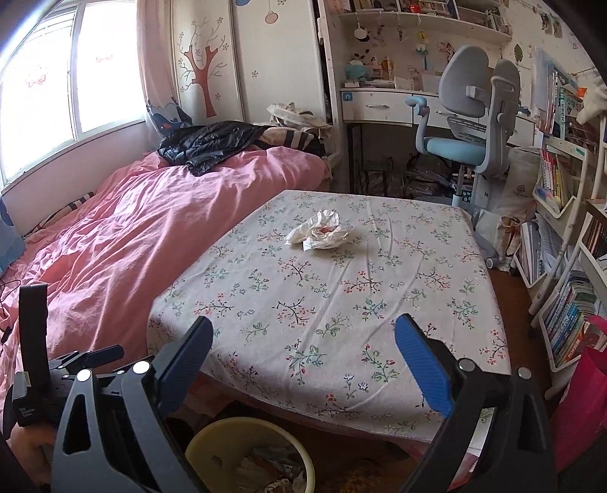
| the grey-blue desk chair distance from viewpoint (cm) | 59.9 |
